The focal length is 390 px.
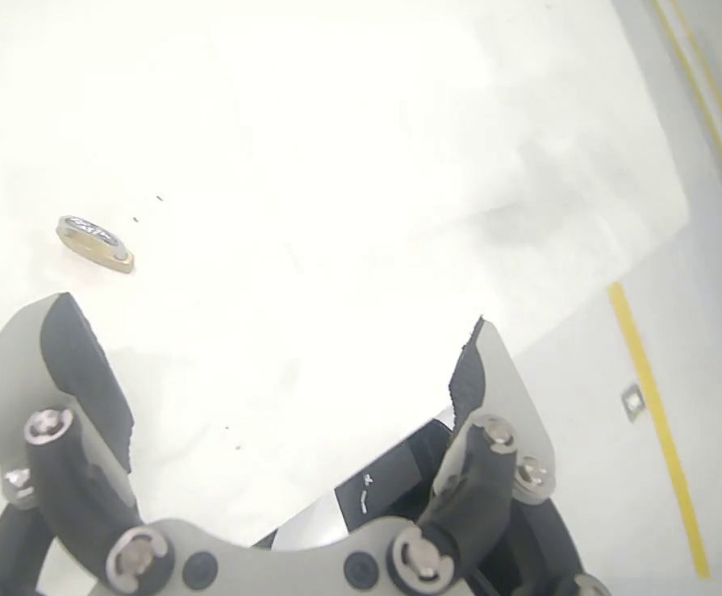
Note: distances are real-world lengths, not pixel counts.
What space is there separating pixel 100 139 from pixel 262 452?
255 millimetres

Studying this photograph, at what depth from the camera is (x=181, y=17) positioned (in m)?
0.283

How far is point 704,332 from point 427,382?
94.48 inches

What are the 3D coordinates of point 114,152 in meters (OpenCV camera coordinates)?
(-0.172, -0.104, 0.246)

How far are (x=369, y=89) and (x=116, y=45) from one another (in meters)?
0.218

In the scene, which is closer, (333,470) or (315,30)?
(333,470)

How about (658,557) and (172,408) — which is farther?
(658,557)

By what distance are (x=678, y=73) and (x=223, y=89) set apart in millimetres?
3296

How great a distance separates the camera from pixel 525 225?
1.515 ft

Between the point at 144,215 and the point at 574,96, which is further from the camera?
the point at 574,96

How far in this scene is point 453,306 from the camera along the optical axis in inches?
15.47

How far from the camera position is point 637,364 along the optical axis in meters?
1.759

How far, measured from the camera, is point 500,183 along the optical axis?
0.446 m

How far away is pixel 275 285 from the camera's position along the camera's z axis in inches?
11.75

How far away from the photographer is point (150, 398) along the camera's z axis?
23.9 centimetres

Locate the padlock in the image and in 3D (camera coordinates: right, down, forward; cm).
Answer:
(95, 245), at (-15.7, -3.2, 20.6)

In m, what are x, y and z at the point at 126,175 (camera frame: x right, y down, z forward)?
(-0.164, -0.088, 0.248)

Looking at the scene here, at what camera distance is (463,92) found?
435 millimetres
